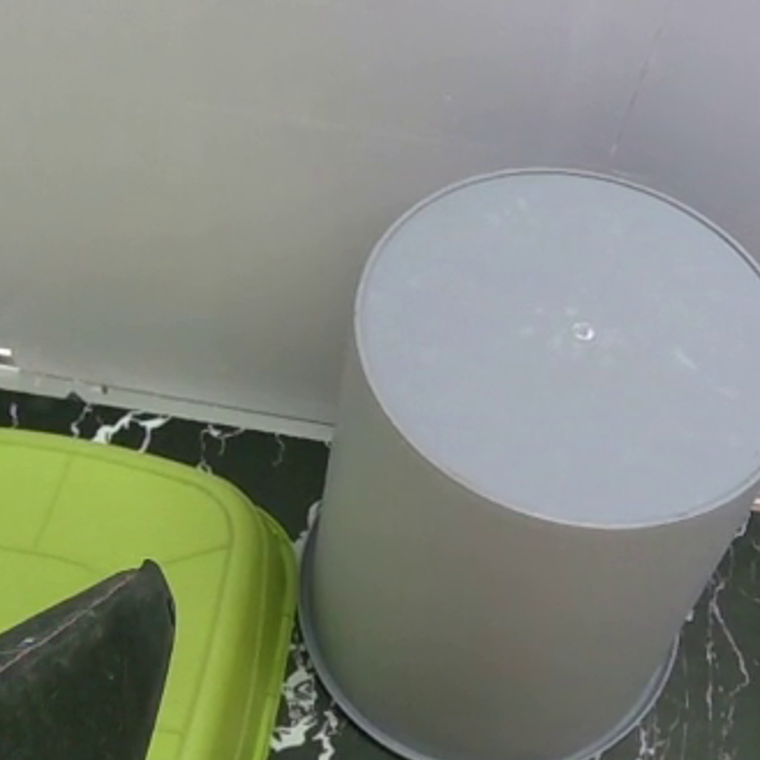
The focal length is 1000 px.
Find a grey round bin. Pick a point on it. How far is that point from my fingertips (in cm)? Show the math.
Where the fingertips would meet: pixel (463, 598), depth ≈ 14.9 cm
Grey round bin: pixel (571, 368), depth ≈ 41.1 cm
Forward = object depth - fingertip depth = 41.1 - 14.9 = 26.2 cm
Right of the fingertips ≈ 4.1 cm
Down from the fingertips ≈ -6.1 cm
Straight-line distance = √(forward² + right² + down²) = √(26.2² + 4.1² + (-6.1)²) = 27.2 cm
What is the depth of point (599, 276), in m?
0.441
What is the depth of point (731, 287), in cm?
44.8
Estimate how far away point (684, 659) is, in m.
0.646
